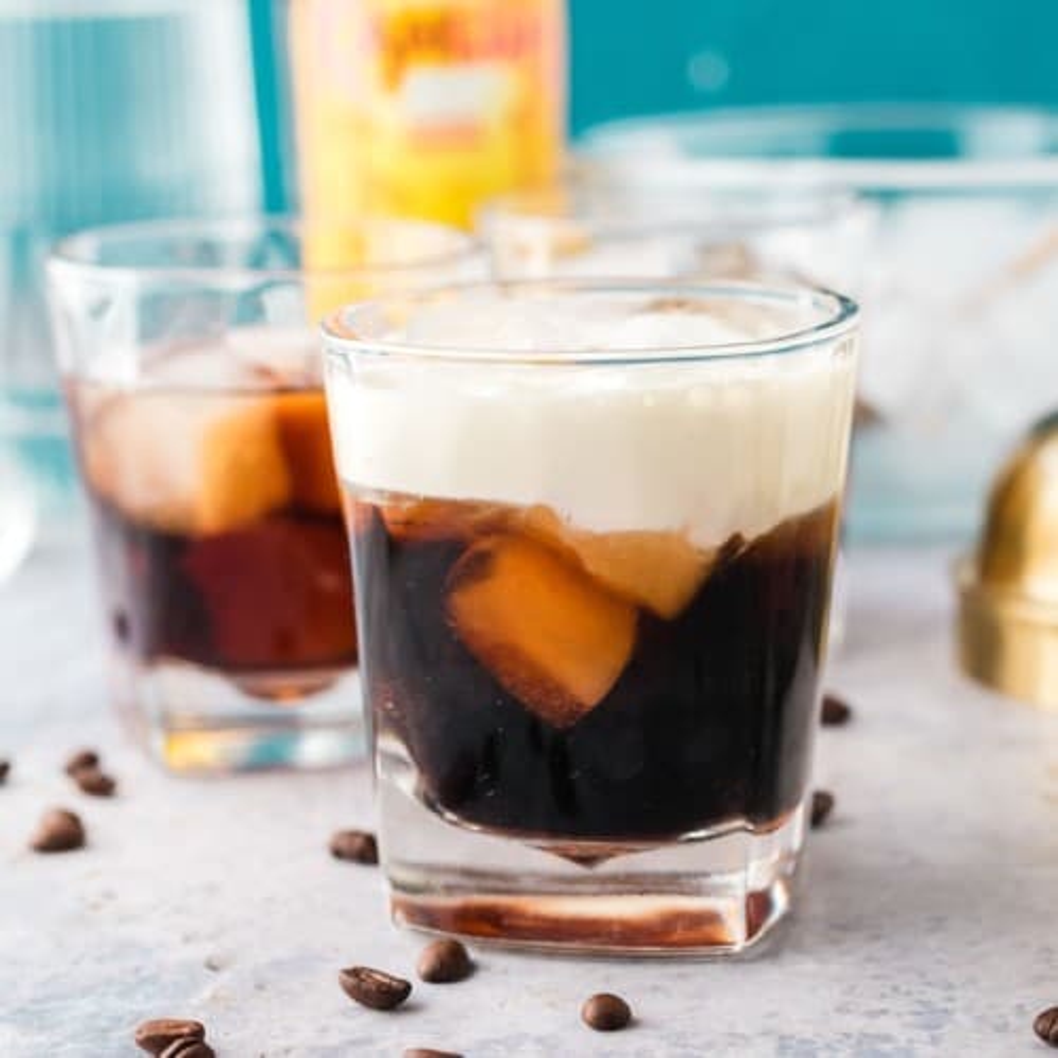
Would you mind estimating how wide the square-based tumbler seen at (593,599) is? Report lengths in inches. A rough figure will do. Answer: about 3 inches
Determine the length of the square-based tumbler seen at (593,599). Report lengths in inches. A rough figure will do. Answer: about 4 inches
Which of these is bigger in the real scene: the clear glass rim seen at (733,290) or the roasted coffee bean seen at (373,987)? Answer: the clear glass rim
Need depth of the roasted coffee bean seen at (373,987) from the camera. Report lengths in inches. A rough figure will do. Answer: about 18 inches
